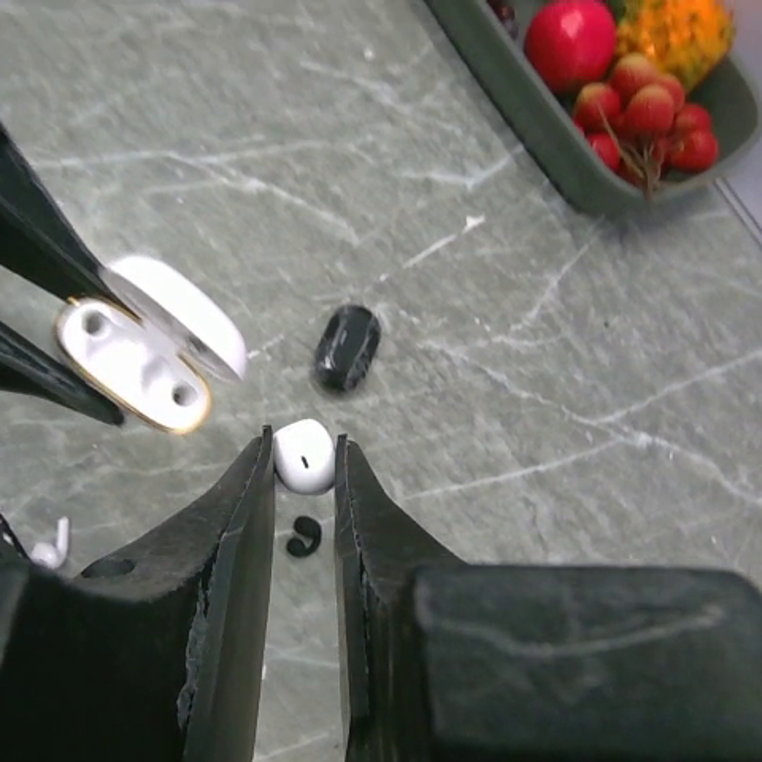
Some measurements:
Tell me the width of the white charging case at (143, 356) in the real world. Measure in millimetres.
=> 45 millimetres
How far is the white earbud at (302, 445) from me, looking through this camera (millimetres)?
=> 143 millimetres
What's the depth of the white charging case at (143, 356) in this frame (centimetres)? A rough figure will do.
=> 19 centimetres
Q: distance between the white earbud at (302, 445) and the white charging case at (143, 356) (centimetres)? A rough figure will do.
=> 7 centimetres
